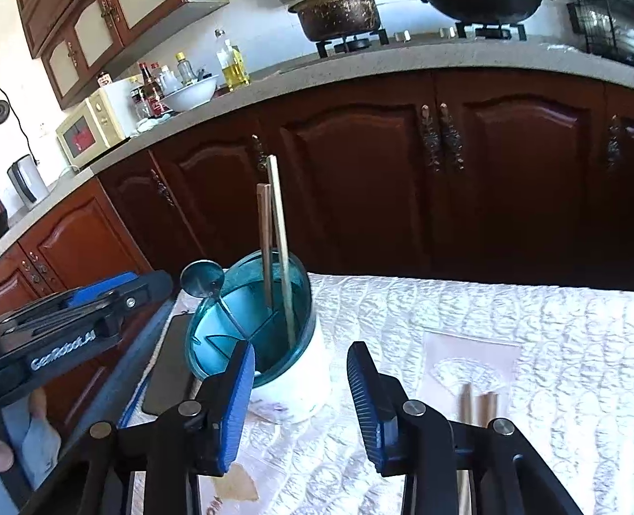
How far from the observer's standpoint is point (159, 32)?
0.887 m

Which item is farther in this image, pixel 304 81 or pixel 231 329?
pixel 304 81

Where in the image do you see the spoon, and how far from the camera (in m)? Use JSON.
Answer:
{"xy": [204, 281], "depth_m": 0.251}

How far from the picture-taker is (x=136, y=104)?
1.007 m

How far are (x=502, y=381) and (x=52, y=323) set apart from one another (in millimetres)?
341

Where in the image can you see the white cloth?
(564, 368)

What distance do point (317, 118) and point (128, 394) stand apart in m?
1.265

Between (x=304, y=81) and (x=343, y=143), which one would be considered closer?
(x=304, y=81)

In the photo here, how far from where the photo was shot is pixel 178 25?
913 mm

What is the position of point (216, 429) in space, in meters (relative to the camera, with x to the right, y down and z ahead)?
(-0.027, 0.046, 0.070)

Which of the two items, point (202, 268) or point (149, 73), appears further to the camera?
point (149, 73)

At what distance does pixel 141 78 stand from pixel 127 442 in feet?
4.502

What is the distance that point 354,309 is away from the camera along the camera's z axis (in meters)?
0.326

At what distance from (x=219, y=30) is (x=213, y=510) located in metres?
1.259

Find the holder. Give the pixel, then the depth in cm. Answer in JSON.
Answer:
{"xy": [253, 328], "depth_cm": 28.5}

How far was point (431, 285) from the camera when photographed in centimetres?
30.4

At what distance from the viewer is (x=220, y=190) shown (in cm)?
83.0

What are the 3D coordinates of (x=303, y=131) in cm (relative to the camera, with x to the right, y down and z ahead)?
(-2.7, -28.5, 65.0)

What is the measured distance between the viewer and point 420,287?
1.006ft

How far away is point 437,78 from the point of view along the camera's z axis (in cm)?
47.9
